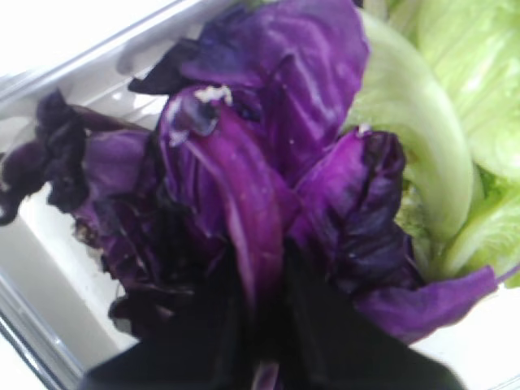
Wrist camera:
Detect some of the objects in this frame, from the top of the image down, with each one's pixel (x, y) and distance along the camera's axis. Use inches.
1. green lettuce leaf: [402, 15], 4.3 in
2. green lettuce leaf: [470, 46], 3.8 in
3. green lettuce leaf: [400, 94], 4.1 in
4. green lettuce leaf: [410, 217], 5.0 in
5. green lettuce leaf: [491, 235], 4.6 in
6. clear plastic container: [55, 299], 5.7 in

